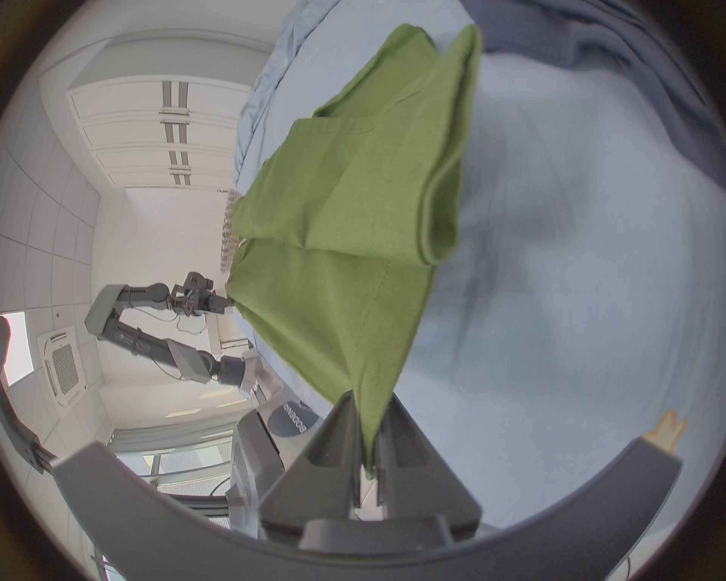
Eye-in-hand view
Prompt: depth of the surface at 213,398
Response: 2481 millimeters.

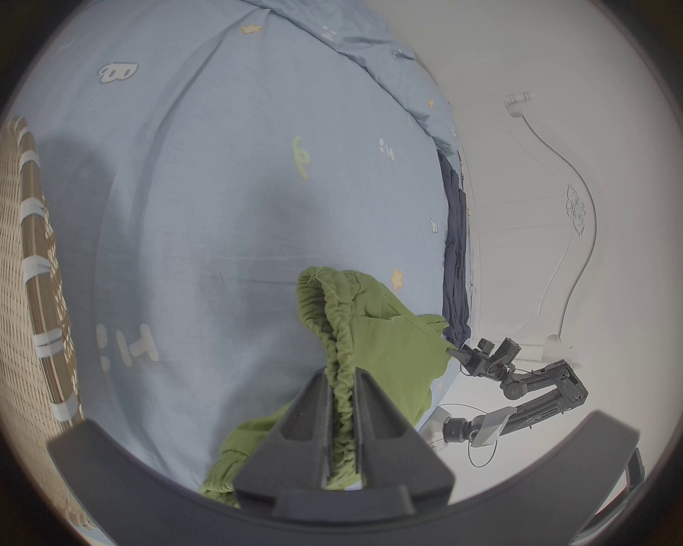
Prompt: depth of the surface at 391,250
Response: 289 millimeters.

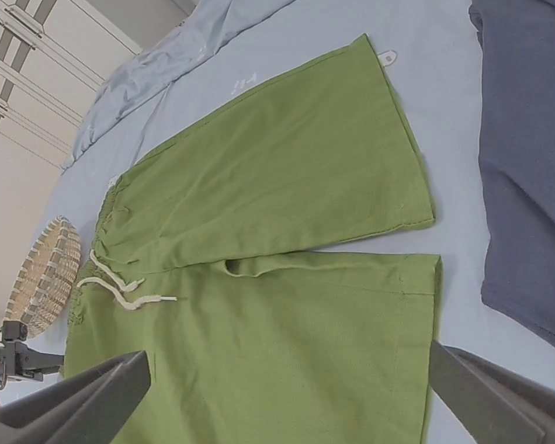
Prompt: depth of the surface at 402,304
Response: 174 millimeters.

